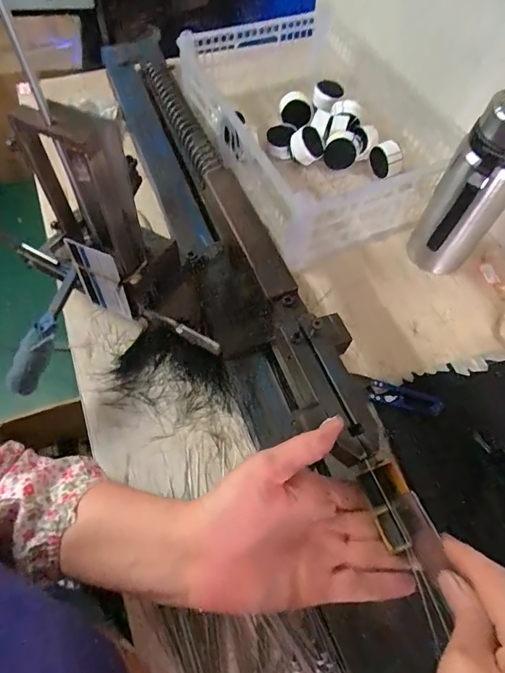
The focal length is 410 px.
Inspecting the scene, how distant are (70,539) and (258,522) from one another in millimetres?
123

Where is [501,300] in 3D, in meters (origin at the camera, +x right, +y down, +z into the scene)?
(0.328, -0.047, 0.546)

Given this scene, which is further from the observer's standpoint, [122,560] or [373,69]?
[373,69]

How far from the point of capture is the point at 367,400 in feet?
1.529

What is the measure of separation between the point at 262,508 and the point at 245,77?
72.0 cm

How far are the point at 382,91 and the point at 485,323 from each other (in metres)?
0.405

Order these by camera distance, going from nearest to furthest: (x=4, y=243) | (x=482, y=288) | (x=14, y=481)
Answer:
(x=14, y=481) < (x=482, y=288) < (x=4, y=243)

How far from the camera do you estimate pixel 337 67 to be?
0.686 m

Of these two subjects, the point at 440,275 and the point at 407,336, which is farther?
the point at 440,275

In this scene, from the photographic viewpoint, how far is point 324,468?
0.285 m

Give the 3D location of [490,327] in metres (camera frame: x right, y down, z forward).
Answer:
(0.300, -0.011, 0.520)

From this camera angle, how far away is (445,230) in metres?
0.475

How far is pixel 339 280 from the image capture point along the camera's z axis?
0.544 m

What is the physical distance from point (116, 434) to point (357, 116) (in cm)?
57.5

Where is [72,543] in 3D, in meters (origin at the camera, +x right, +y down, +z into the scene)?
(-0.114, 0.132, 0.263)

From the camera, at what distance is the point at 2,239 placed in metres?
1.155

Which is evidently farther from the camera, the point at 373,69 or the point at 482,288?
the point at 373,69

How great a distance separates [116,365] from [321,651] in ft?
1.137

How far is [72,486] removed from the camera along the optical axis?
28.5cm

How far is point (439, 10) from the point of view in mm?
558

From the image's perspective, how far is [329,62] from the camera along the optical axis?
27.11 inches

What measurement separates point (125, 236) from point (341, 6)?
0.562 metres

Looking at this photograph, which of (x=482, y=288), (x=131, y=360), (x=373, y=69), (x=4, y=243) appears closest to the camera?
(x=131, y=360)
